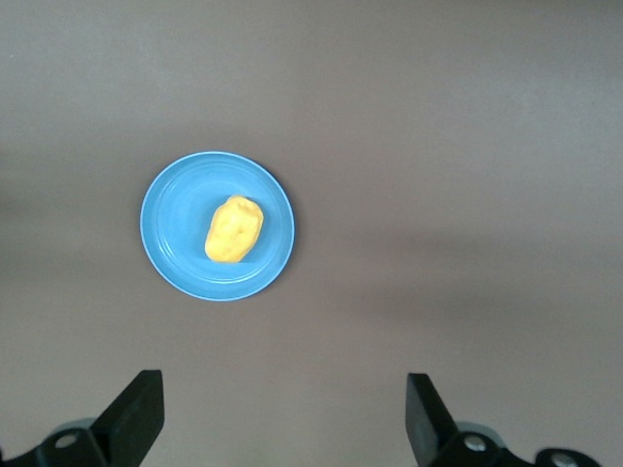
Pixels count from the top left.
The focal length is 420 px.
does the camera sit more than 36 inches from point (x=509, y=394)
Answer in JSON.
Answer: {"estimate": false}
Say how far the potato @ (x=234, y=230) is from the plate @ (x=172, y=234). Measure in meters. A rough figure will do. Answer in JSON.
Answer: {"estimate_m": 0.11}
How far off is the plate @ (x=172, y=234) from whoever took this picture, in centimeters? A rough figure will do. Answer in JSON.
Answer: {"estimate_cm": 55}
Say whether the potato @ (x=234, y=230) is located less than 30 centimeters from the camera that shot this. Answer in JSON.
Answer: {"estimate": false}
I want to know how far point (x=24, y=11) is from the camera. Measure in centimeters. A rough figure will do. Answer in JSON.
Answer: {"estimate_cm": 50}
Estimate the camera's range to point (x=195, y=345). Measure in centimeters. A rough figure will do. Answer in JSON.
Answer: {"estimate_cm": 60}
